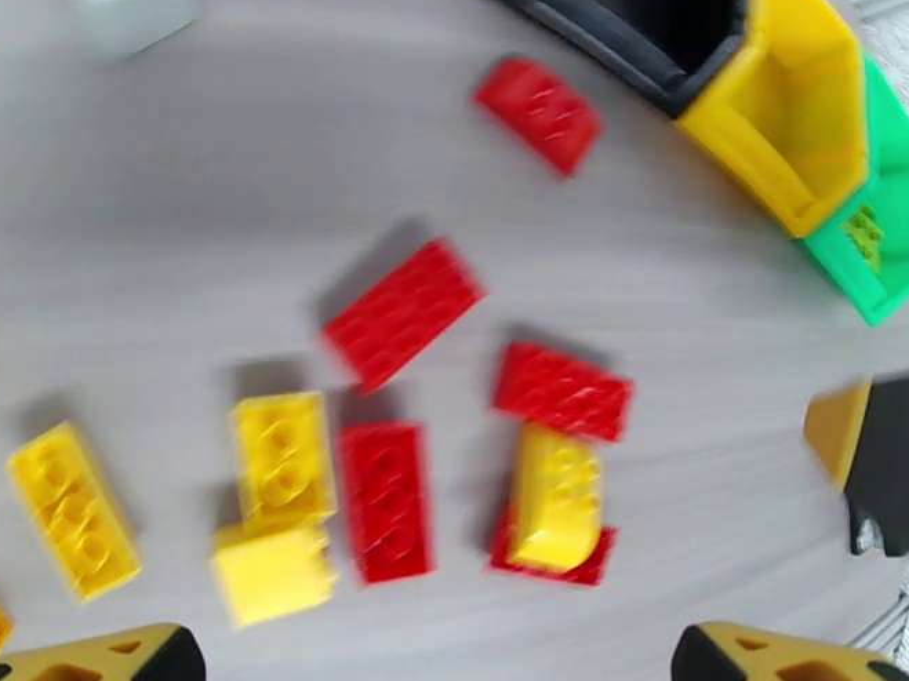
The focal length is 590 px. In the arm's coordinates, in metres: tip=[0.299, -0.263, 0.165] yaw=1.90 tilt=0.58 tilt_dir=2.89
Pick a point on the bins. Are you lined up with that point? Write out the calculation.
Bins: at (788, 110)
Going straight down, the gripper lands at: (304, 520)
Error right in the picture ≈ 0.338 m
Error up in the picture ≈ 0.262 m
Picture right, in the arm's axes = (cos(yaw), sin(yaw)) = (cos(1.90), sin(1.90)) = (-0.323, 0.946)
Picture up, in the arm's axes = (-sin(yaw), cos(yaw)) = (-0.946, -0.323)
Move = error right * picture right + error up * picture up = 0.338 * (-0.323, 0.946) + 0.262 * (-0.946, -0.323) = (-0.357, 0.235) m
New position = tip + move = (0.299, -0.263) + (-0.357, 0.235) = (-0.058, -0.028) m
Length of the move = sqrt((-0.357)^2 + 0.235^2) = 0.427 m
Lined up (within 0.02 m)? 0.427 >= 0.02, so no
